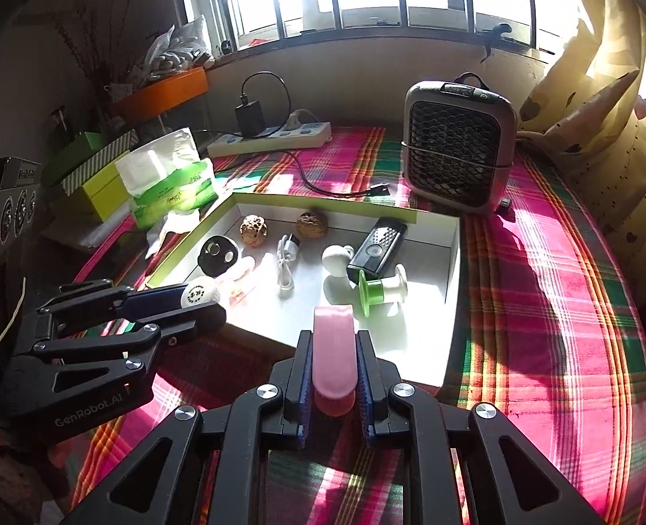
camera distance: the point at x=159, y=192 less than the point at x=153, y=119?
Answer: Yes
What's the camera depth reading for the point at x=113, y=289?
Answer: 5.2 in
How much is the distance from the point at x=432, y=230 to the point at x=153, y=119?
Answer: 25.4 in
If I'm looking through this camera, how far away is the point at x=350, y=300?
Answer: 8.1 in
